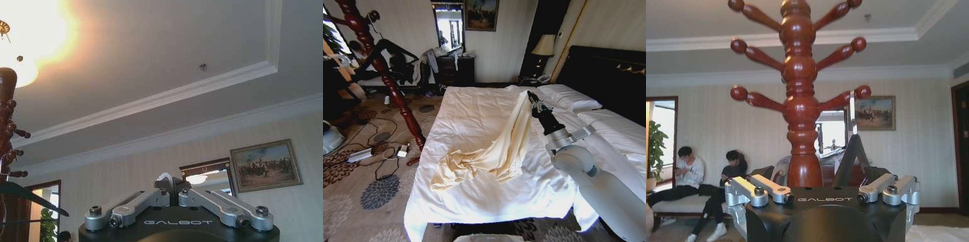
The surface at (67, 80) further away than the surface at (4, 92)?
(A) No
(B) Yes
(B)
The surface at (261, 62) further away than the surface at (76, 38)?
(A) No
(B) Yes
(B)
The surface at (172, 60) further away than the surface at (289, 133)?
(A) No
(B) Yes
(A)
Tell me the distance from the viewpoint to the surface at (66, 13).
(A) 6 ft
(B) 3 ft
(A)
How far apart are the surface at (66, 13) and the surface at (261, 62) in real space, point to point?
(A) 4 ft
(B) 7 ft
(B)
